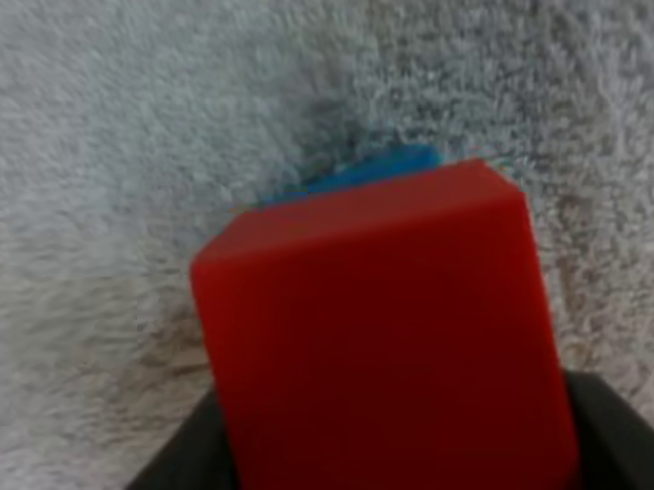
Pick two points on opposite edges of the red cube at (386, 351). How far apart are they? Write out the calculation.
Physical span ≈ 3.7 cm
Edge pixels: (217, 387), (550, 317)
Span in pixels = sqrt((550 - 217)^2 + (387 - 317)^2) = 340 px
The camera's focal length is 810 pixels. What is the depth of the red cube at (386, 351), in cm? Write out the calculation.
Depth = focal length * physical span / span in pixels = 810 * 3.7 / 340 = 8.8 cm
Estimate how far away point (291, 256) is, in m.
0.085
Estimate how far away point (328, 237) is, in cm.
8.6
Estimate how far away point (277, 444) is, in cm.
8.8
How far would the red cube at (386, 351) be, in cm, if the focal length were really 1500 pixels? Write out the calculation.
Depth = focal length * physical span / span in pixels = 1500 * 3.7 / 340 = 16.3 cm
